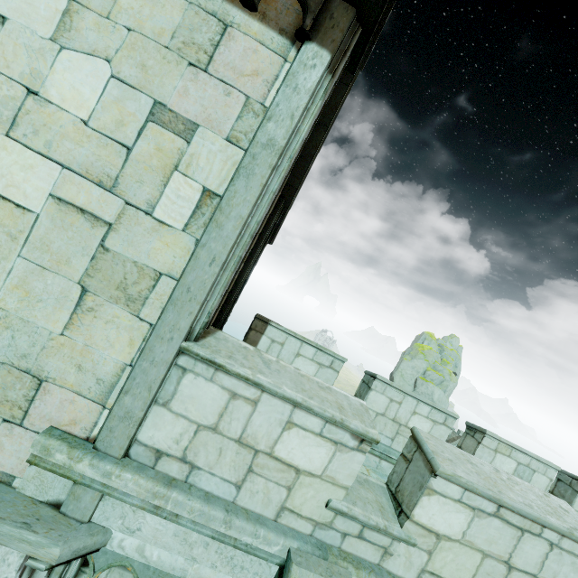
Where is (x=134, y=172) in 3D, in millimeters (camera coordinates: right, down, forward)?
(-1407, -1062, 2625)

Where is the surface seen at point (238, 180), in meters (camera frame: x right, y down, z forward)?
(-0.46, -1.00, 2.65)

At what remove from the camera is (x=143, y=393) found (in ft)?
8.75

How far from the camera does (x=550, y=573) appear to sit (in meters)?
3.20

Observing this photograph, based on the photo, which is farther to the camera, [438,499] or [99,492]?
[438,499]

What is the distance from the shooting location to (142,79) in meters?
2.59

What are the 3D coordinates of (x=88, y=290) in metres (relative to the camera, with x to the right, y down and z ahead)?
(-1.84, 0.01, 2.64)

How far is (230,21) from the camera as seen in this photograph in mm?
2631

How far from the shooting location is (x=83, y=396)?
2686 millimetres

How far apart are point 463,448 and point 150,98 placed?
914 centimetres

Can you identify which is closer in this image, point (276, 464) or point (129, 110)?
point (129, 110)

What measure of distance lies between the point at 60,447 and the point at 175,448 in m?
0.95

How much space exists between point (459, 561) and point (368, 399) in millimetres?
3431

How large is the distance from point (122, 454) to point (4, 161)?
282 cm

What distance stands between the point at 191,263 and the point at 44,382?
1.73 meters

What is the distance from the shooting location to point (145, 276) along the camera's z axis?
2.68m

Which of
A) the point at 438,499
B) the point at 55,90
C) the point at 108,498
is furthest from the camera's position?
the point at 438,499

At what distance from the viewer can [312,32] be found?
264 centimetres

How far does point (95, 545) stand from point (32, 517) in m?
0.59

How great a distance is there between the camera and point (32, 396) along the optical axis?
2.64 m

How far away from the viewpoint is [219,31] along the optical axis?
8.62 ft

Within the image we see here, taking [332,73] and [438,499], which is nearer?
[332,73]

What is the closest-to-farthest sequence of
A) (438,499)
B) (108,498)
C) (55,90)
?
1. (55,90)
2. (108,498)
3. (438,499)
